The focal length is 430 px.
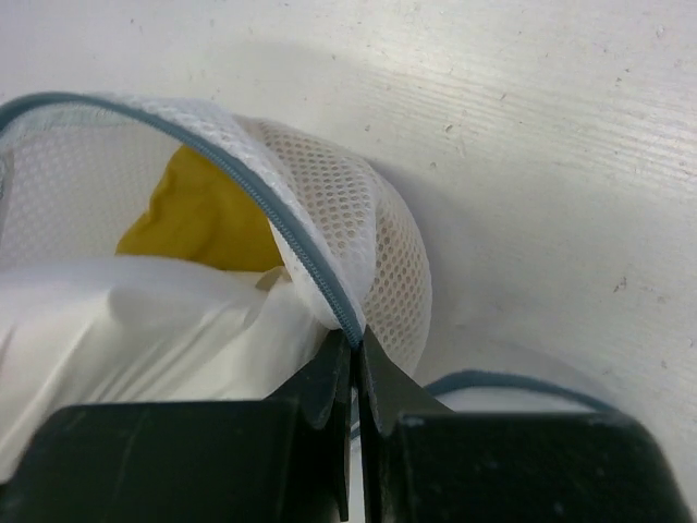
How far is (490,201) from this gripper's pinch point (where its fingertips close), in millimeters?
92

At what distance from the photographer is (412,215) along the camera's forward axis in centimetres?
21.7

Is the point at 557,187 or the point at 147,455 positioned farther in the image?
the point at 557,187

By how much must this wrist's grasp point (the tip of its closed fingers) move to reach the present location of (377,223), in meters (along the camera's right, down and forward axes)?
(0.009, -0.035, 0.014)

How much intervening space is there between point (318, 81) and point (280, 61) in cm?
3.0

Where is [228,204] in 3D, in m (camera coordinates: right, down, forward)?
(-0.066, -0.033, 0.219)

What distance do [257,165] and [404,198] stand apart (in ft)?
0.352

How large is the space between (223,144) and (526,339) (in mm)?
154

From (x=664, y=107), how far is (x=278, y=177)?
0.479 feet

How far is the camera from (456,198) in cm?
20.4

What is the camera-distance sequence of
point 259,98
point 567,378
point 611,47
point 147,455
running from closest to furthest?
point 147,455
point 611,47
point 567,378
point 259,98

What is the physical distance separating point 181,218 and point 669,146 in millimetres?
215

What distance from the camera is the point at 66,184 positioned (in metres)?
0.178

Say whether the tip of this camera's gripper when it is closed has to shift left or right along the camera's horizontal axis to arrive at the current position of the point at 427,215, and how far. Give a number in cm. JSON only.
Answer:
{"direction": "right", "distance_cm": 3.6}

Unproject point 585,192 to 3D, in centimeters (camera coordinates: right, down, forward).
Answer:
(9.4, -3.1, 17.6)

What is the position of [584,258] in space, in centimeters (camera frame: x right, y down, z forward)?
(9.6, -0.4, 18.0)

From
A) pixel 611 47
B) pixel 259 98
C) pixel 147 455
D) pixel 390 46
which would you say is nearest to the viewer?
pixel 147 455

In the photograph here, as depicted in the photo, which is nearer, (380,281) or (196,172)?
(380,281)

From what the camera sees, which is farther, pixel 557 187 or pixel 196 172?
pixel 196 172

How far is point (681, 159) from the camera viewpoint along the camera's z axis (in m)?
0.158

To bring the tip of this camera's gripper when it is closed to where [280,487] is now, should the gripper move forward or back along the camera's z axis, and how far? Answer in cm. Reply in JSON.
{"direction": "back", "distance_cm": 11.5}

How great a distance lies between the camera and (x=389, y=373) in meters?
0.096

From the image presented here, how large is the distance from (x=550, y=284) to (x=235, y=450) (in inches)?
7.19

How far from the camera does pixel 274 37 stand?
245 mm

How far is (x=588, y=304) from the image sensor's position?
18.2 centimetres

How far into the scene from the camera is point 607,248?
0.574 ft

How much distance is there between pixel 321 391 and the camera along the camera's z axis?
3.35 inches
